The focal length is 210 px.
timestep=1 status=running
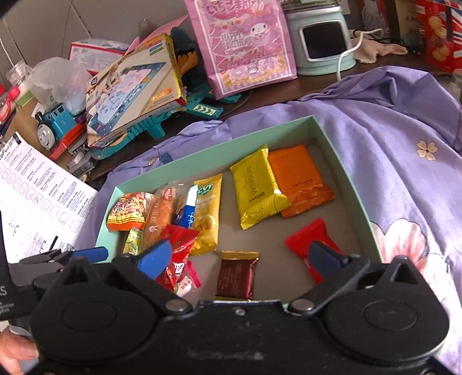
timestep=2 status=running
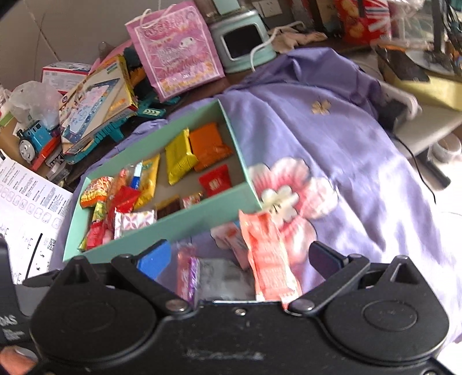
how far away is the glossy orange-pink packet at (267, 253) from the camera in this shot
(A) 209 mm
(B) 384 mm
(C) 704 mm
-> A
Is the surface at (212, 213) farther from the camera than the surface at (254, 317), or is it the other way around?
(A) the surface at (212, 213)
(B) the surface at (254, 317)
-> A
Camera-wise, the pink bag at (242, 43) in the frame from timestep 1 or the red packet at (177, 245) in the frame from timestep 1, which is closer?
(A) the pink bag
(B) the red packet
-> B
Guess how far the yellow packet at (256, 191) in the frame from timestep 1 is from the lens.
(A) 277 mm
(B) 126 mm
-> A
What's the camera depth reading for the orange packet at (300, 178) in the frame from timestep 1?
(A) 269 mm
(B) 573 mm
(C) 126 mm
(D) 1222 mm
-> A
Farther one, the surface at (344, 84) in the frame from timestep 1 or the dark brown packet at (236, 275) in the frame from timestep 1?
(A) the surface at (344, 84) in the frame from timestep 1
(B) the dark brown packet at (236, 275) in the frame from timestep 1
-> A
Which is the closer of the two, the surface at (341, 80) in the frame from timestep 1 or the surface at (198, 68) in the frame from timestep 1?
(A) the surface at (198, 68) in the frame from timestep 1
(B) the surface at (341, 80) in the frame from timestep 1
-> B
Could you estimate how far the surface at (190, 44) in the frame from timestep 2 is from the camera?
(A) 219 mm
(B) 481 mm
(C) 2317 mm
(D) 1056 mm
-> B
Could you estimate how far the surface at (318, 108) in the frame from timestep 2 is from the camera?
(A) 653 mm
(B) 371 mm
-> B
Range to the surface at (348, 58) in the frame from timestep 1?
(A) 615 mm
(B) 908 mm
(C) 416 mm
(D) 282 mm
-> C
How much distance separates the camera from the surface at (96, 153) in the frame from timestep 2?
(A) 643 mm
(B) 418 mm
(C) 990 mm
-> A
